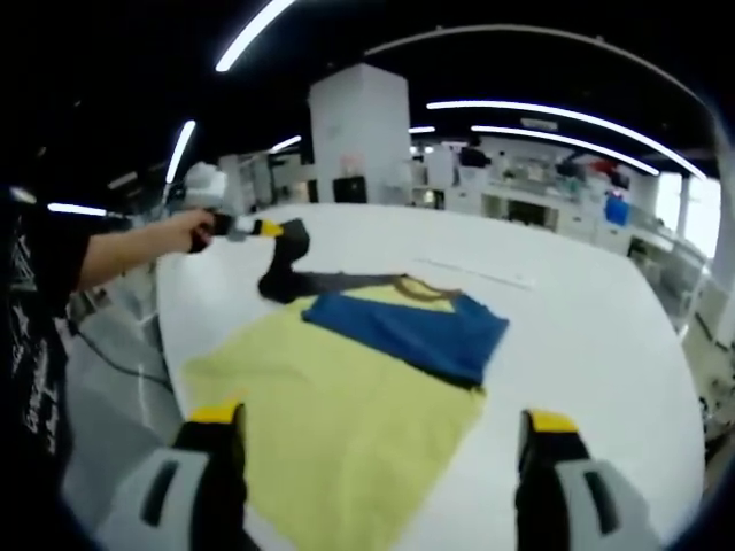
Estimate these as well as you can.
So how much further back is the dark sleeve seen at column 326, row 280 than the yellow garment seen at column 345, row 403, then (metres)? Leave out the unit.

0.259

Give me the direct distance from the blue sleeve seen at column 408, row 326 to the dark sleeve seen at column 326, row 280. (Unit: metres) Leave out the unit.

0.231

I want to know how far point column 564, row 261 is from the camera. (Unit: metres) Leave out the unit.

0.556

Which one's further back, point column 190, row 406 or point column 449, row 452?

point column 190, row 406

Tell me if the blue sleeve seen at column 408, row 326 is nearer to the camera than 0.2 m. Reply YES or NO.

NO.

Point column 330, row 392: less than 0.4 m from camera? Reply YES or NO.

YES.

